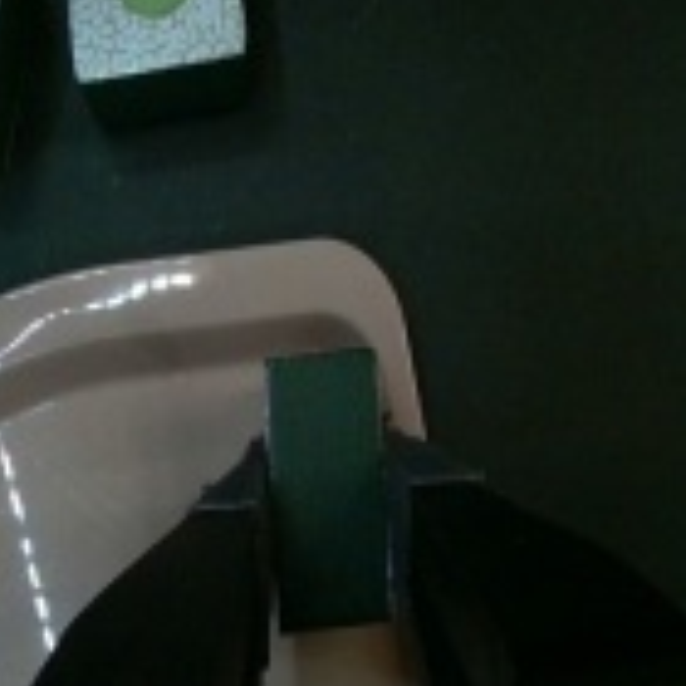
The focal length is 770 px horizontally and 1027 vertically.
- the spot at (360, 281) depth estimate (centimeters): 16.2
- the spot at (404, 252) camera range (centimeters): 17.2
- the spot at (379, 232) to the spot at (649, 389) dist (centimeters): 6.6
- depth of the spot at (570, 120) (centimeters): 17.7
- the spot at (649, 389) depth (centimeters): 17.5
